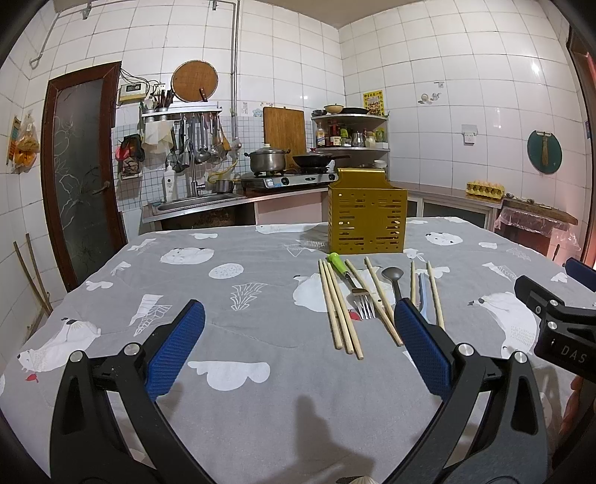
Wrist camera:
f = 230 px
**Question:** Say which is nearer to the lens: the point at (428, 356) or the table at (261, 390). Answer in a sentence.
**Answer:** Of the point at (428, 356) and the table at (261, 390), the shallower in depth is the point at (428, 356).

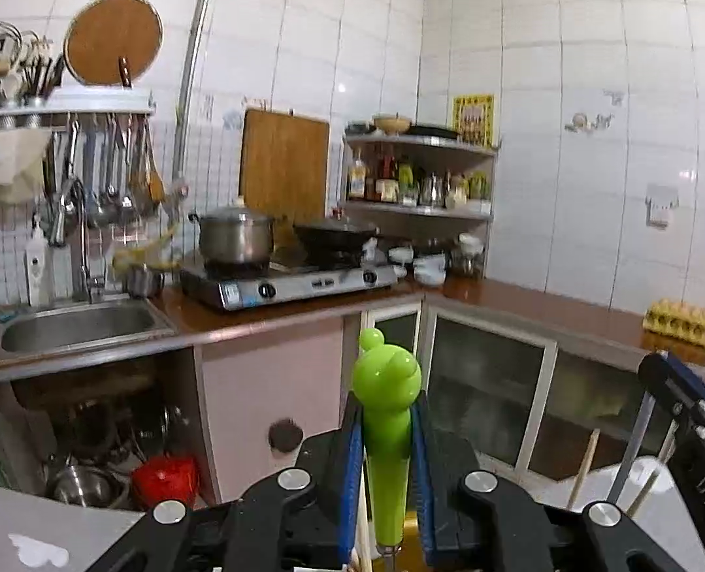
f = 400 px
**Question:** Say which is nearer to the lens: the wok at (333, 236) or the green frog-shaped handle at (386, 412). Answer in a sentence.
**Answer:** Of the wok at (333, 236) and the green frog-shaped handle at (386, 412), the shallower in depth is the green frog-shaped handle.

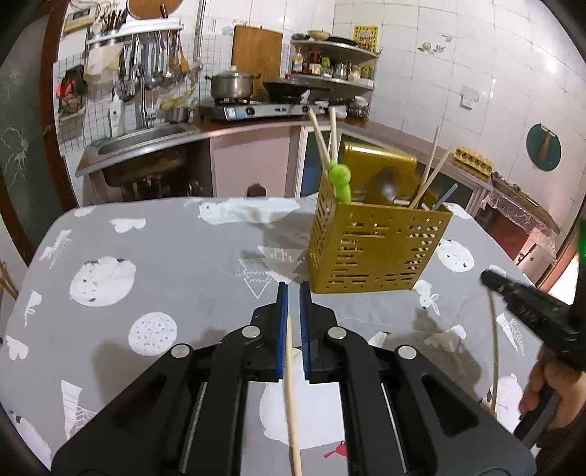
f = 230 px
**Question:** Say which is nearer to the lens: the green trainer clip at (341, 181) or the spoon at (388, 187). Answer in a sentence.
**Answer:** Of the green trainer clip at (341, 181) and the spoon at (388, 187), the shallower in depth is the green trainer clip.

